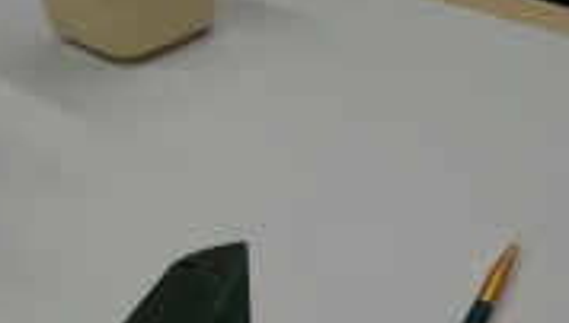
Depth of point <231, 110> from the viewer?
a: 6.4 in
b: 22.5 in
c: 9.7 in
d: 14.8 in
d

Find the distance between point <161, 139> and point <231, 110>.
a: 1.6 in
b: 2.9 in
a

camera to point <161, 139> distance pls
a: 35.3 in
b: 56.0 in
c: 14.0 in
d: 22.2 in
c

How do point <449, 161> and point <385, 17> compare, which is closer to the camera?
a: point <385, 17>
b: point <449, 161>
b

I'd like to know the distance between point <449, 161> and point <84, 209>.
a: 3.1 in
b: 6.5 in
b

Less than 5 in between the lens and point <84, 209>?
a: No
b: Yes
a

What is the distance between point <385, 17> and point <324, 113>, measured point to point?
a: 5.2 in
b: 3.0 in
a

